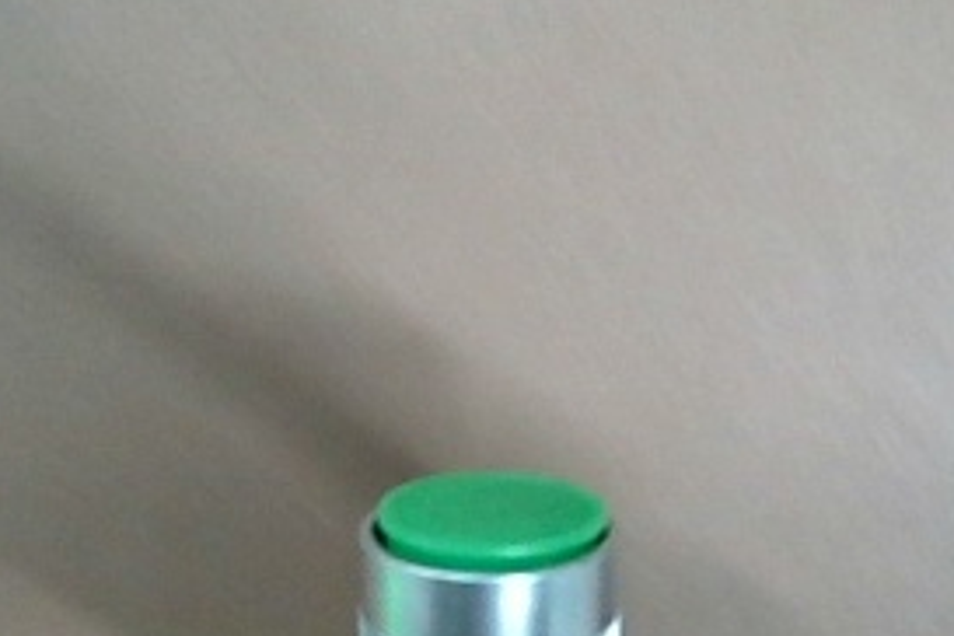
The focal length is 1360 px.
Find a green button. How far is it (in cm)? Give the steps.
Location: (466, 522)
Endpoints: (375, 522), (609, 522)
Size in the image = 609 − 375 = 234 px
Actual size ≈ 2.4 cm
Depth = focal length × actual size ÷ size in the image = 1360 × 2.4 ÷ 234 = 13.9 cm
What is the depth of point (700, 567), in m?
0.203
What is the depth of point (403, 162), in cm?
18.9
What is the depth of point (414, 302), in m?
0.193
